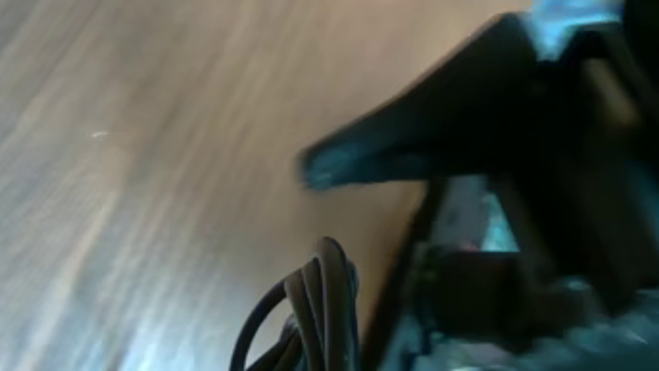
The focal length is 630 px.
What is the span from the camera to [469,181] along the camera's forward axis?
0.502 m

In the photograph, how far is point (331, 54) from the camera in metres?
0.423

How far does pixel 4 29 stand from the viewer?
0.884ft

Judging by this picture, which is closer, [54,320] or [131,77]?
[54,320]

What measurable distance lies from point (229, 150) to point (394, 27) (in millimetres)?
193

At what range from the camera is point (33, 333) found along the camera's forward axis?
0.270 metres

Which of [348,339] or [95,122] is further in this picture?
[95,122]

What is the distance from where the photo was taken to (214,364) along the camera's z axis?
1.108ft

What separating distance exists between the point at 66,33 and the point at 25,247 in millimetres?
98

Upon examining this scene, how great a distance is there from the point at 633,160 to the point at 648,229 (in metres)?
0.020

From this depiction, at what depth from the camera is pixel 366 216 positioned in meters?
0.440

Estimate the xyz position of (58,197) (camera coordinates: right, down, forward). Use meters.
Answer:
(-0.120, 0.005, 0.281)

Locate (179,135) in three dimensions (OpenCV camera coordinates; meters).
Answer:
(-0.078, -0.026, 0.330)

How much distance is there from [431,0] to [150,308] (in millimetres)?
345

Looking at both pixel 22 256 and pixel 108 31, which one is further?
pixel 108 31

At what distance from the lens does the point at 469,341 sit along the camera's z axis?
1.323 feet

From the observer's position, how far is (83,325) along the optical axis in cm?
28.6

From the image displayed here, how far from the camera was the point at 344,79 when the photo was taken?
431mm

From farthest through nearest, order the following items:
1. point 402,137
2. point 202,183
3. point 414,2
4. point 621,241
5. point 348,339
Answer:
1. point 414,2
2. point 202,183
3. point 402,137
4. point 621,241
5. point 348,339

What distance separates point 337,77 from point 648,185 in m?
0.284

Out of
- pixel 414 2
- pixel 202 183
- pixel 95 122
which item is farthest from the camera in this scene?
pixel 414 2

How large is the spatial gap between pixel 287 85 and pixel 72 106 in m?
0.140

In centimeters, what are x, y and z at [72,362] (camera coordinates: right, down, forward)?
(-11.5, 7.9, 28.1)
